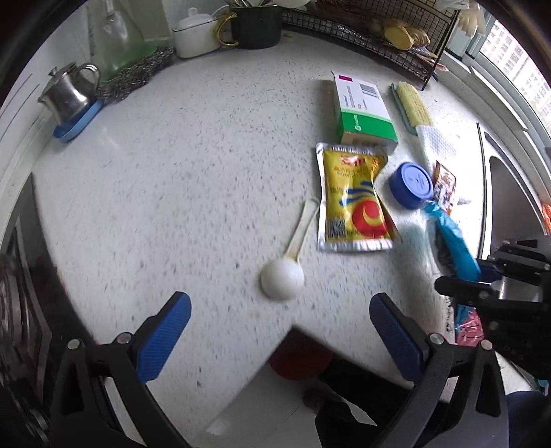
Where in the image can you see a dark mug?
(255, 27)

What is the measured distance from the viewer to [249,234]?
157 millimetres

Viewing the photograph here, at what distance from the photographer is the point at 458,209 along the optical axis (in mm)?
173

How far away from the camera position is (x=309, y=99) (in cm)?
20.8

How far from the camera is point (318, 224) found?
0.161 m

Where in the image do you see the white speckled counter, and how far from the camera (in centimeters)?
(179, 179), 17.0 centimeters

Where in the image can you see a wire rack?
(378, 27)

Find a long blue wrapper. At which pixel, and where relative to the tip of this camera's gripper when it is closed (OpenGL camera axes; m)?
[454, 241], offset (0.126, 0.027, 0.019)

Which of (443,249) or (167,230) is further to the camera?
(167,230)

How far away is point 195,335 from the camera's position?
132 mm

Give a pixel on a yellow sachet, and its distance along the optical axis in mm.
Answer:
[351, 200], 157 mm

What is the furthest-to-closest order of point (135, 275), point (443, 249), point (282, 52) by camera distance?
point (282, 52) > point (135, 275) > point (443, 249)

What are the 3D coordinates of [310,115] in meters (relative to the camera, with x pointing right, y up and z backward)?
(0.034, 0.122, -0.198)

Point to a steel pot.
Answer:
(69, 92)

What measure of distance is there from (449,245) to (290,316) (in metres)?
0.127

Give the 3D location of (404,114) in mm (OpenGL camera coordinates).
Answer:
(162, 150, -204)

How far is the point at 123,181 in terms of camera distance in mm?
169

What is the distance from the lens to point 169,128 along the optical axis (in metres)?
0.190

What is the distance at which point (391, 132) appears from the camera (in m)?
0.163

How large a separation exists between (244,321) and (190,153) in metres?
0.155

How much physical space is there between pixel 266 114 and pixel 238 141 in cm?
4.7

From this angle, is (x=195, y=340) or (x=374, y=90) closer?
(x=195, y=340)

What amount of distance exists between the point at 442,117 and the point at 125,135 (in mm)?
463
